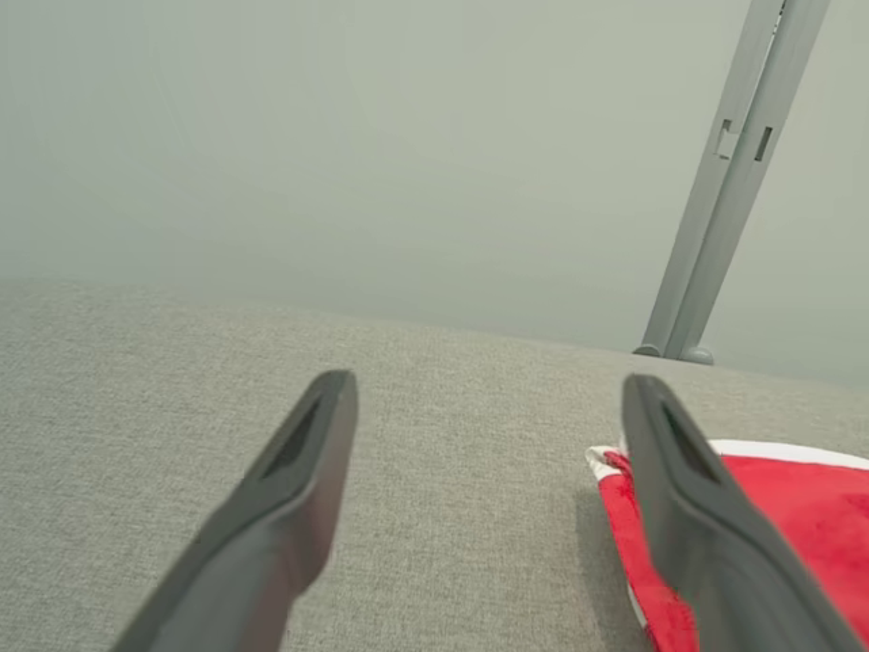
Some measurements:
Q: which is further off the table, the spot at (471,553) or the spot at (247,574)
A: The spot at (247,574).
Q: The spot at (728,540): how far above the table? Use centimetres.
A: 15.5 cm.
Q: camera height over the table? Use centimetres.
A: 20.7 cm.
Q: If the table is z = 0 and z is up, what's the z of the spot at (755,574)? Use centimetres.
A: 15.5 cm.
